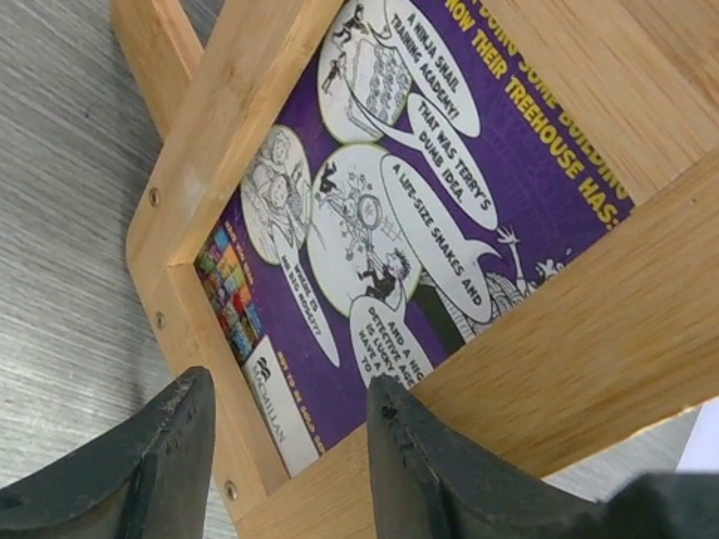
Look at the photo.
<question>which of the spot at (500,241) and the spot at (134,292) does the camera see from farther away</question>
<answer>spot at (134,292)</answer>
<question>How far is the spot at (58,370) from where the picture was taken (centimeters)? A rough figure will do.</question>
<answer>25</answer>
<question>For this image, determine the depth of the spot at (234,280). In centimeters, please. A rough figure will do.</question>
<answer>21</answer>
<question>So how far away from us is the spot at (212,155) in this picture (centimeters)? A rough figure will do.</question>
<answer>19</answer>
